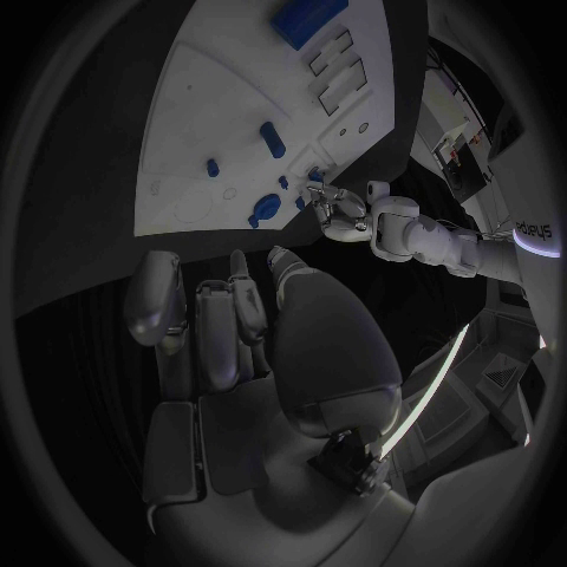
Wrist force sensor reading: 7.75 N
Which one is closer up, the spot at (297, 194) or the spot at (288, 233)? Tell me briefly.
The spot at (297, 194), it seems.
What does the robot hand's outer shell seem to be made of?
Hard plastic or metal
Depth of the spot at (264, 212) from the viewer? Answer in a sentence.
The spot at (264, 212) sits about 316 millimetres away.
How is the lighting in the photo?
The image is dim overall, with dark edges and a bright strip of light at the lower right.
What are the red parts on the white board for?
The parts are blue, not red; their purpose isn't clear.
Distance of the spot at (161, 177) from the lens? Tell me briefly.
142 millimetres from the camera.
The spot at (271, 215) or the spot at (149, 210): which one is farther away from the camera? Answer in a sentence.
The spot at (271, 215), it's more distant.
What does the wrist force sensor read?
The wrist force sensor reads 7.75 N.
